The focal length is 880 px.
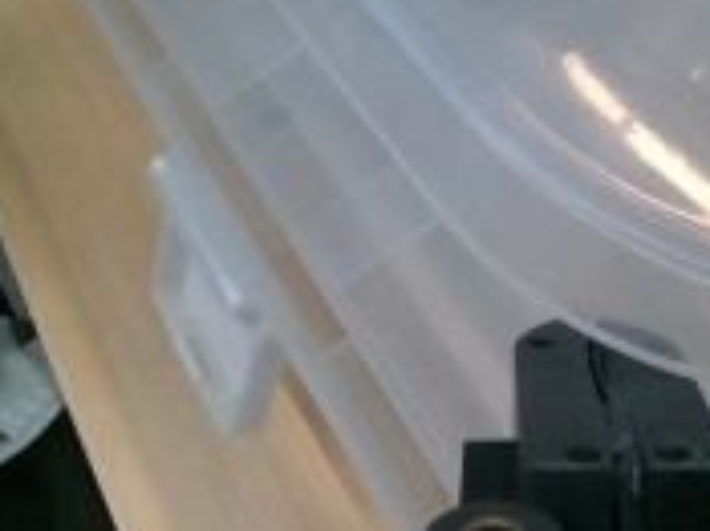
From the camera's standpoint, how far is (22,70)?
47.8 centimetres

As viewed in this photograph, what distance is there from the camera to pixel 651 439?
0.262 feet

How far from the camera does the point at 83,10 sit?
0.491 metres

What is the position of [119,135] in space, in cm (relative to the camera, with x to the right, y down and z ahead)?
(-10.3, -5.8, 43.1)

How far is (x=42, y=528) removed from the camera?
0.337m

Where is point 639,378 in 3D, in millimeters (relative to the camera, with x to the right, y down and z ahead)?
(33, 13, 97)

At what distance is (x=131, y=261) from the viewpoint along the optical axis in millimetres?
387

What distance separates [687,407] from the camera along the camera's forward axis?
0.286 ft

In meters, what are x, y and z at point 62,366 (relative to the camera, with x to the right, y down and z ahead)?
(-0.111, 0.041, 0.367)

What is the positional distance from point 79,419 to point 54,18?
238 millimetres

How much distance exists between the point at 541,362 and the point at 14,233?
35.7 cm

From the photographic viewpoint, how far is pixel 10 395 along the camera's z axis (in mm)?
404

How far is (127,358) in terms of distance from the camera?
1.180 feet

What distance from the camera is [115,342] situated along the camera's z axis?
14.40 inches

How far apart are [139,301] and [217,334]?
4.61 inches
